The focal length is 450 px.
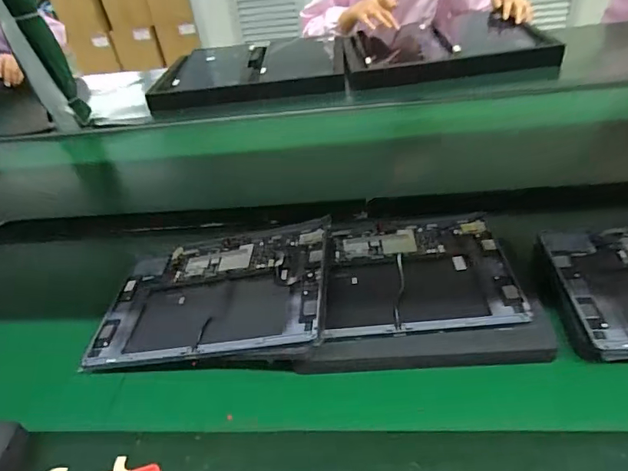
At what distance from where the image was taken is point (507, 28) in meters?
1.03

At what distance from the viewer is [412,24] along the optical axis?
1.25m

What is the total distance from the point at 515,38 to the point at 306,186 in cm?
63.6

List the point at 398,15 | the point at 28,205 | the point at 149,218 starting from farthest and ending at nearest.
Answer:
the point at 28,205, the point at 398,15, the point at 149,218

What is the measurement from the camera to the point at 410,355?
43.5 centimetres

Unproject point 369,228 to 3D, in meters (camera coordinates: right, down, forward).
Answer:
(0.068, -0.008, 0.558)

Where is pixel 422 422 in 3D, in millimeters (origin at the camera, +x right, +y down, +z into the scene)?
(123, 212, 515)

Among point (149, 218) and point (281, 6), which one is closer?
point (149, 218)

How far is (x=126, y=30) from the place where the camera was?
7.833 ft

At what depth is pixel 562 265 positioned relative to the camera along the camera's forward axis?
0.47m

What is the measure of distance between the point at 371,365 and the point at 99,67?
2561 millimetres

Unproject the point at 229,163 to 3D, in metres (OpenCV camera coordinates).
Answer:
(-0.225, -0.193, 1.219)

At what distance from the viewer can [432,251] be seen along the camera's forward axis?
0.52 metres

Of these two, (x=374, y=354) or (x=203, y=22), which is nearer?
(x=374, y=354)

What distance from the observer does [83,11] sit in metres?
2.28

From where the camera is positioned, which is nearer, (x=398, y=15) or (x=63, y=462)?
(x=63, y=462)

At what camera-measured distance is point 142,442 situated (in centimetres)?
40.3

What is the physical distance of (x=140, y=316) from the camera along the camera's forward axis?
0.50 meters

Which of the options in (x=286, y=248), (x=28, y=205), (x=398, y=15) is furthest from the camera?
(x=28, y=205)

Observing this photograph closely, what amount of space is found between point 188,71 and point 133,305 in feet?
2.36

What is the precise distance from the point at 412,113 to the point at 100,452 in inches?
47.86

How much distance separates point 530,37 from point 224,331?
3.063 feet

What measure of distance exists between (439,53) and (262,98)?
412 mm
